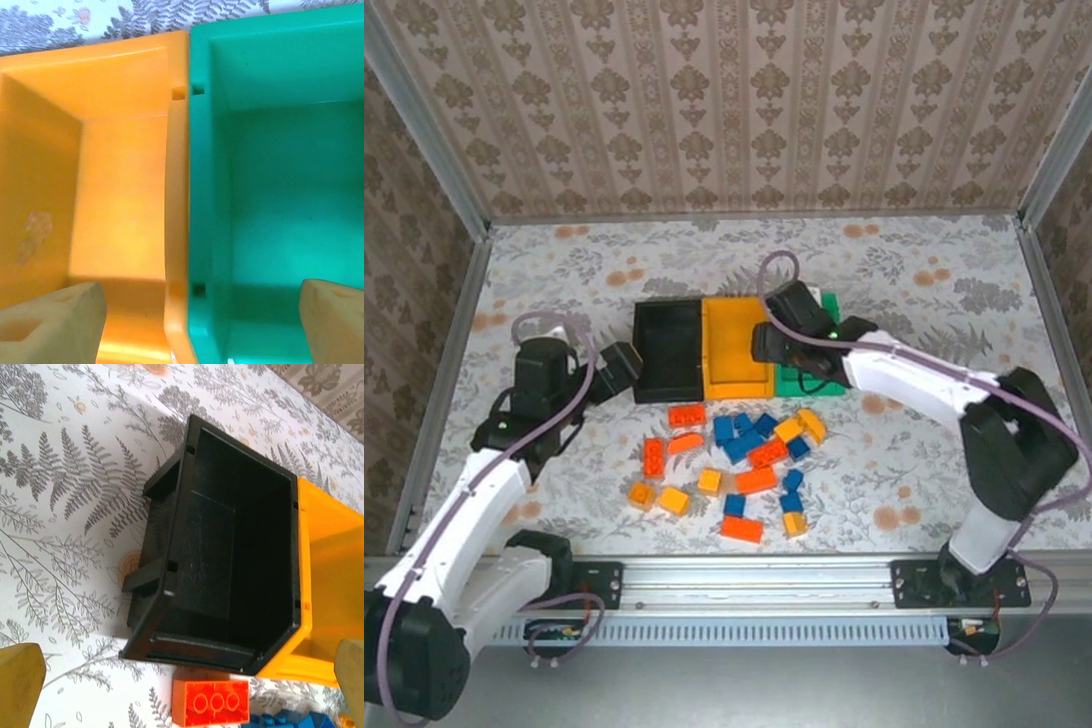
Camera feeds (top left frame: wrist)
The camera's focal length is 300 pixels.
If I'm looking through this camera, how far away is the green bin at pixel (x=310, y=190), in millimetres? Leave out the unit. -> 185
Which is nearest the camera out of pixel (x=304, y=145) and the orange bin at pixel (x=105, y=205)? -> pixel (x=304, y=145)
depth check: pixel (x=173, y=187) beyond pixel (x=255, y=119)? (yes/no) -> No
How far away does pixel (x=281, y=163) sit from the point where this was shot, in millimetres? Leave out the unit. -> 193
